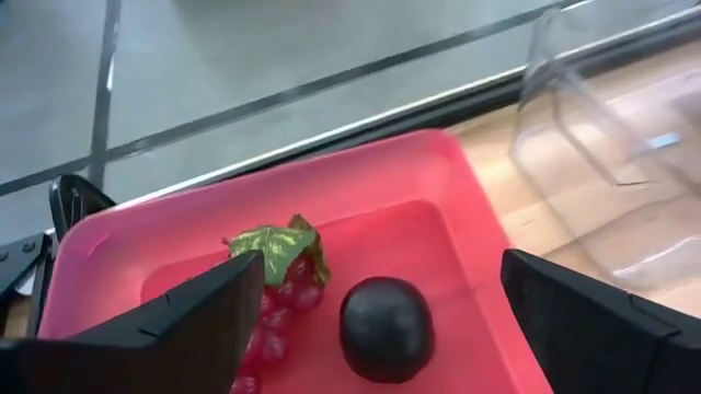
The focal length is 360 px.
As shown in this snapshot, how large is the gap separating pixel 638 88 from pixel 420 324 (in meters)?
0.307

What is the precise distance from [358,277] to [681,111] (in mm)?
309

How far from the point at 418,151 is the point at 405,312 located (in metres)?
0.107

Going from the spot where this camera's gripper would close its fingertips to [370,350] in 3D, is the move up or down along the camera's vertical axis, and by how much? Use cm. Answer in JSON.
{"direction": "down", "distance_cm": 5.8}

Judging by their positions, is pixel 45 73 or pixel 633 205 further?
pixel 45 73

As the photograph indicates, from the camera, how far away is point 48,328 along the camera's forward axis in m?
0.195

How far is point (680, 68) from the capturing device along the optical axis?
0.325m

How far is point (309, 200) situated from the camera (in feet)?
0.833

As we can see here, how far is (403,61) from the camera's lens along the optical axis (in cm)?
167.2

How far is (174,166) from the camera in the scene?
146.5cm

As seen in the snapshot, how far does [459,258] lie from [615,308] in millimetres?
183

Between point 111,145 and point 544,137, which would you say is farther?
point 111,145

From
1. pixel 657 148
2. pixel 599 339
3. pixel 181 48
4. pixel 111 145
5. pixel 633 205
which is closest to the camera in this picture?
pixel 599 339

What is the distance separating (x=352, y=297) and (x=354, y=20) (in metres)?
1.980

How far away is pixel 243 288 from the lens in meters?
0.089

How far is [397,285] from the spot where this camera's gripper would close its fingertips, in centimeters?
9.7

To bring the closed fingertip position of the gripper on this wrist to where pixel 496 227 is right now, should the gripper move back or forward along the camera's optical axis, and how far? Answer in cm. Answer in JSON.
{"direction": "forward", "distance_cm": 8.5}

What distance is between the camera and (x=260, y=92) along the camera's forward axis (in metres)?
1.654

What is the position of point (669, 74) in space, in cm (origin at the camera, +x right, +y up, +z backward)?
(29.0, 11.5, -32.2)

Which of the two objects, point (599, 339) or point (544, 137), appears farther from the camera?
point (544, 137)

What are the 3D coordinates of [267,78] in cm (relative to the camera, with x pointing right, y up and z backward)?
(-41.3, 58.9, -170.7)

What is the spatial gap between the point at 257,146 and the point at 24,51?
1747 mm

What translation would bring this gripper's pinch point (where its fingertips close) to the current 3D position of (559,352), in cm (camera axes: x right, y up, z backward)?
(3.8, -1.7, 2.7)

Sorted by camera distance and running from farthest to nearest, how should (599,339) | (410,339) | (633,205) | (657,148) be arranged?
(657,148) → (633,205) → (410,339) → (599,339)

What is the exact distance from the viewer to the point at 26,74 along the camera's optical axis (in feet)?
6.334

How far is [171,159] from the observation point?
1490 millimetres

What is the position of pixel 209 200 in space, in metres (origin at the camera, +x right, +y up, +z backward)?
(-0.094, 0.000, -0.232)
